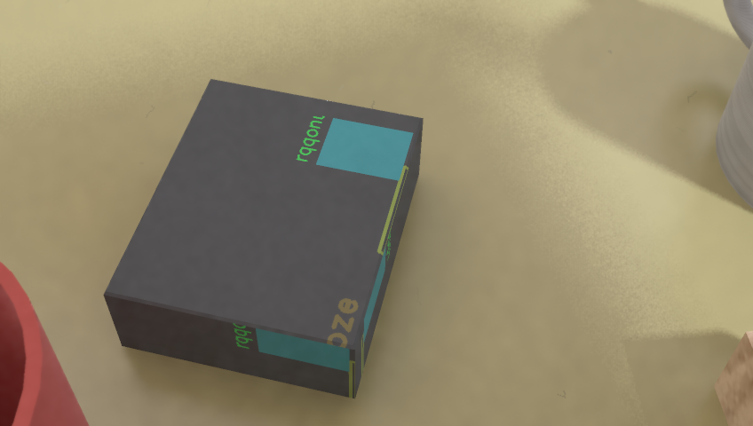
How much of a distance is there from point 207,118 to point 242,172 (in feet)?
0.090

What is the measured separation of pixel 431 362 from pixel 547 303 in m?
0.045

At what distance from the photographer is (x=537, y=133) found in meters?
0.368

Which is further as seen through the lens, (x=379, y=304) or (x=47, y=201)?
(x=47, y=201)

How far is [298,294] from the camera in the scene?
11.25 inches

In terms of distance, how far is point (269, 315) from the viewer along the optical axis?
0.281 metres

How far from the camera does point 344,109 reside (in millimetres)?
332

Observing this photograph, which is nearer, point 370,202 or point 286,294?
point 286,294

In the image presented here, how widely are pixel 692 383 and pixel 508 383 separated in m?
0.057

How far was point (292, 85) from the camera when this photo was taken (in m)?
0.382

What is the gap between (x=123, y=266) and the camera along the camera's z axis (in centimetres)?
29.1

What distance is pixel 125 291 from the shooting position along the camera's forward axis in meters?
0.285

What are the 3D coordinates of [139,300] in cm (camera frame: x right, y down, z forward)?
(-6.8, 2.5, 28.4)

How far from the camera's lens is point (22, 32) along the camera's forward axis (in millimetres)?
399

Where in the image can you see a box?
(271, 238)

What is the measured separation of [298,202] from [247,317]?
0.144ft

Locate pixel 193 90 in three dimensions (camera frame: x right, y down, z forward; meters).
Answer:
(-0.071, -0.047, 0.379)

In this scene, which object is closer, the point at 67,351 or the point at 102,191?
the point at 67,351
